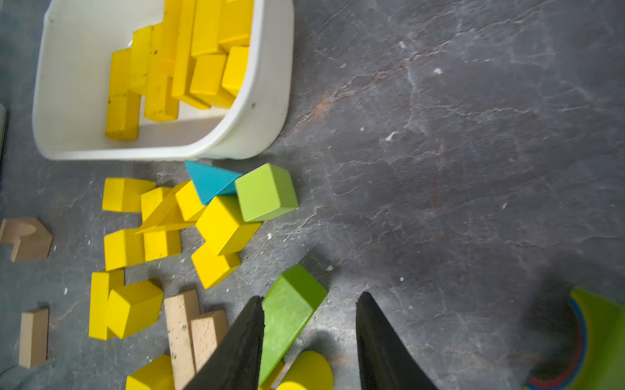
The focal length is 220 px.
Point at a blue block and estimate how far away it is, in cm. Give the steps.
Location: (213, 180)
Endpoints: (204, 204), (214, 167)
Size in pixels = sqrt((214 - 204)^2 + (204 - 167)^2) = 38 px
Real size ≈ 2.7 cm
Depth = focal length * real size / size in pixels = 220 * 2.7 / 38 = 15.6 cm
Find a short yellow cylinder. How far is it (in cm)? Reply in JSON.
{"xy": [309, 375], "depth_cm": 13.4}
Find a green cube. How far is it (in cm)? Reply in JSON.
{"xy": [265, 191], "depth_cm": 14.5}
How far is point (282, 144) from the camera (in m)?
0.179
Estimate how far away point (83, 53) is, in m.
0.225
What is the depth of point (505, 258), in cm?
12.1
